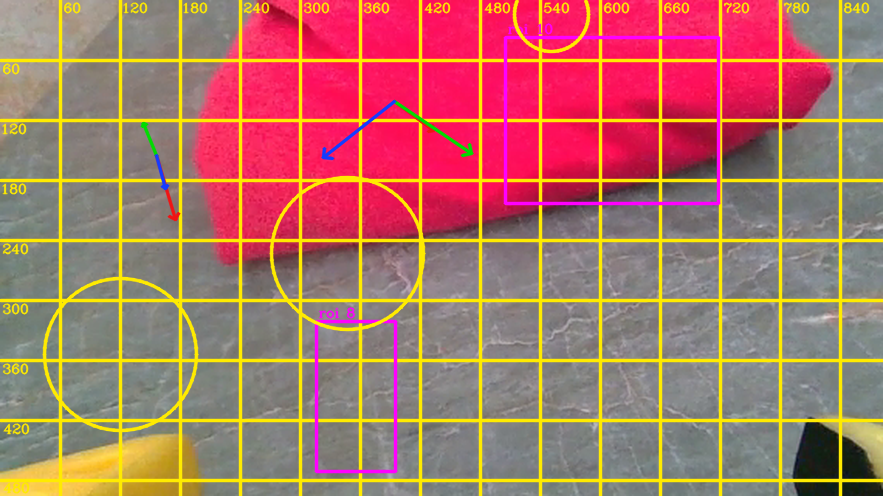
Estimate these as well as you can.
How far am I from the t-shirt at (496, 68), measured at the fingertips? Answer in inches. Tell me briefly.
6.2 inches from the fingertips.

